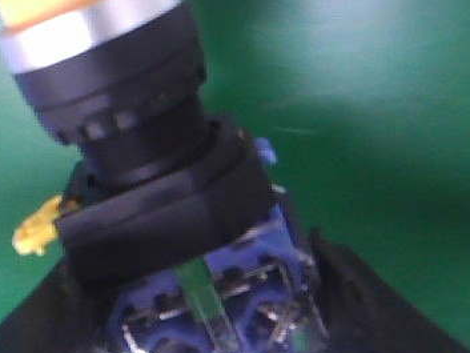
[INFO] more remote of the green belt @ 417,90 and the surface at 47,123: The green belt @ 417,90.
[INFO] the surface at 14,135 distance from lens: 7 inches.
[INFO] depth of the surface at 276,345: 4 inches.
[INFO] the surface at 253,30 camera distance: 6 inches.
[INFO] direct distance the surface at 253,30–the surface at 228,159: 3 inches.
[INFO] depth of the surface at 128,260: 4 inches.
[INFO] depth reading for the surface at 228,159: 4 inches.
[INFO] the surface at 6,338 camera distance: 3 inches.
